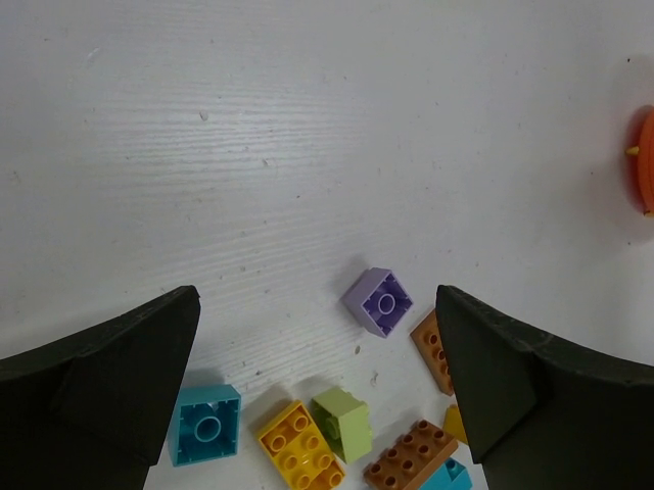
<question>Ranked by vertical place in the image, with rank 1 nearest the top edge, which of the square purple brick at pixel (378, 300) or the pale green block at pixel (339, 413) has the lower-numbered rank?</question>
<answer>the square purple brick</answer>
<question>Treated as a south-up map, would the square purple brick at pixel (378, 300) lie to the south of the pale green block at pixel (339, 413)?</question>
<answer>yes</answer>
